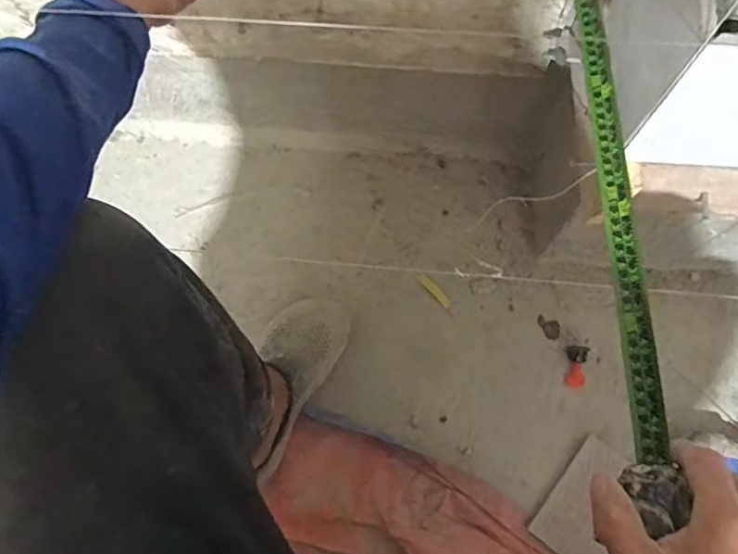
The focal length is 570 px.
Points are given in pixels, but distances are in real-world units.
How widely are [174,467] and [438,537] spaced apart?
0.450 metres

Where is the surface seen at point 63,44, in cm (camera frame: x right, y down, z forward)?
(-18.8, -14.4, 35.2)

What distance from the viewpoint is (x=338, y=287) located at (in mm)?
859

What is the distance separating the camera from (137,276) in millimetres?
366

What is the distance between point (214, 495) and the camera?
0.405 metres

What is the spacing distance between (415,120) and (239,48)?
280mm

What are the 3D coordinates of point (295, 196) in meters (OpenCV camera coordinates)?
(-0.115, -0.129, 0.905)

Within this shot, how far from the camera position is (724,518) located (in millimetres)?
280

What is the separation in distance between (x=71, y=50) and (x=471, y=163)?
63.2cm

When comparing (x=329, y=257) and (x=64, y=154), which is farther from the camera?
(x=329, y=257)

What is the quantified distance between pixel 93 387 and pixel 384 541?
19.52 inches

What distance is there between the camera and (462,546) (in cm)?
72.6

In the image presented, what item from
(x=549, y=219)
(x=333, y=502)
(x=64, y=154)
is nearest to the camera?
(x=64, y=154)

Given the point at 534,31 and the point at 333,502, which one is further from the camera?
the point at 333,502

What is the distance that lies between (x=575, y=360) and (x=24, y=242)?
27.15 inches

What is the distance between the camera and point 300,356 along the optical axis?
2.524ft

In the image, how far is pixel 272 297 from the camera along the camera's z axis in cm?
86.5

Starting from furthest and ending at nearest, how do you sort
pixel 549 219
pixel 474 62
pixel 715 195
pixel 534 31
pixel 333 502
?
pixel 549 219 > pixel 333 502 > pixel 474 62 > pixel 534 31 > pixel 715 195

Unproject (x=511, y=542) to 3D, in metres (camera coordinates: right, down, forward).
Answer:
(0.181, 0.332, 0.721)

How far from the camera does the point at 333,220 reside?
0.886 metres

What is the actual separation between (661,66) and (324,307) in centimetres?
53.0

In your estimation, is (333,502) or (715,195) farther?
(333,502)

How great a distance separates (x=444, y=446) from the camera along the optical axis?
76.9 centimetres
